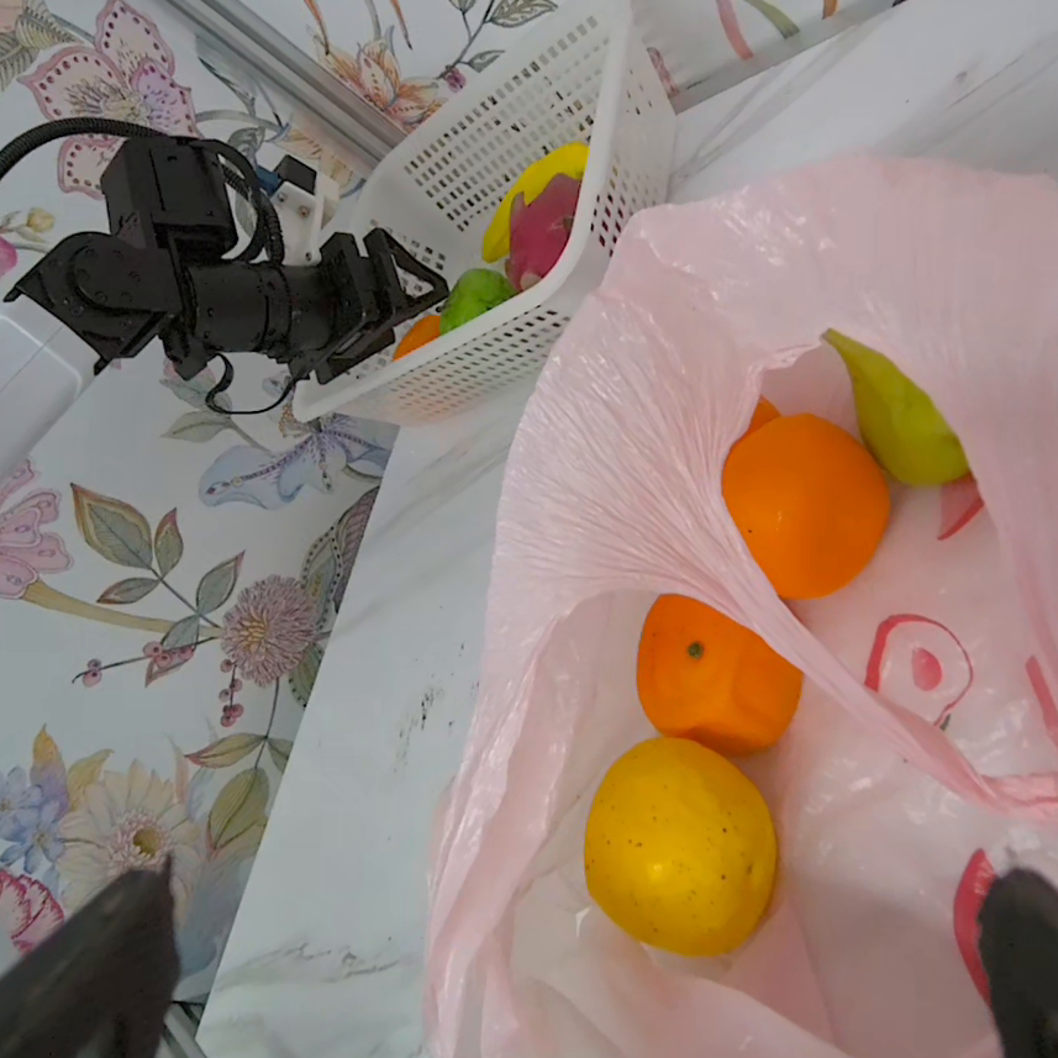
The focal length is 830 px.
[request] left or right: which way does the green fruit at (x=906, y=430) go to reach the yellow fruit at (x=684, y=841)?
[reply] left
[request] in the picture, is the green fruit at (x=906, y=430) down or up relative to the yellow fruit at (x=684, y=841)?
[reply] up
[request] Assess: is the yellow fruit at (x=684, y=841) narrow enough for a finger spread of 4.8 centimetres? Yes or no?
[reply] No
